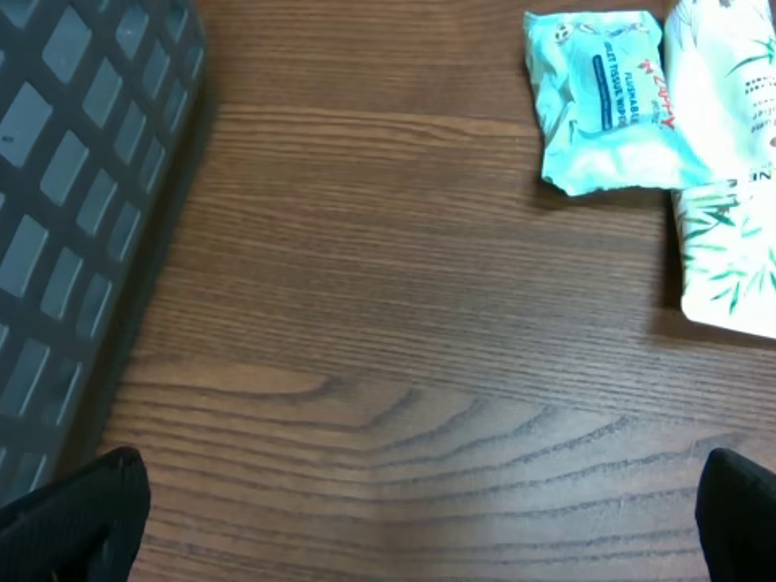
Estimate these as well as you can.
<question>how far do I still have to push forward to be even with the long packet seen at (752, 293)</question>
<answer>0.132 m</answer>
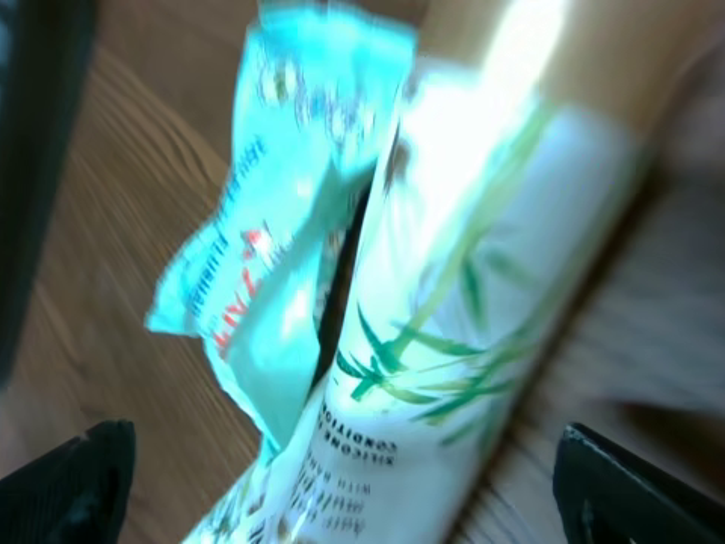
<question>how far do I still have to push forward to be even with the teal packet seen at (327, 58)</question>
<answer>0.070 m</answer>
